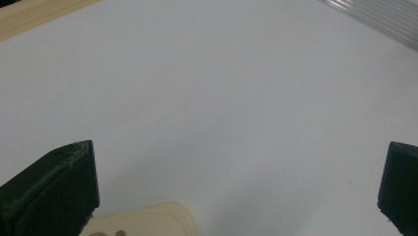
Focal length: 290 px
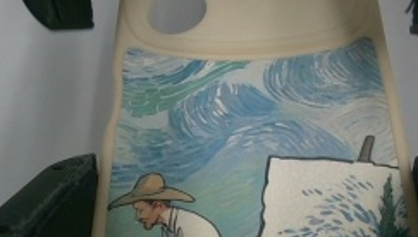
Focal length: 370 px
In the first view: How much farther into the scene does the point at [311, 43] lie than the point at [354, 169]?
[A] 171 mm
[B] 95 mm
B

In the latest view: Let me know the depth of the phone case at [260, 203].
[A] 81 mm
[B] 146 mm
A

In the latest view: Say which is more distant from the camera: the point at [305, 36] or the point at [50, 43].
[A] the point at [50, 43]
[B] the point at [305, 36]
A

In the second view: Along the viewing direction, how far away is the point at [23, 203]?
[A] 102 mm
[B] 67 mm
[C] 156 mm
B

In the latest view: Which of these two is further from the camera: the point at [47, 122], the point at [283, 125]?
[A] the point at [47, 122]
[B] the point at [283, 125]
A

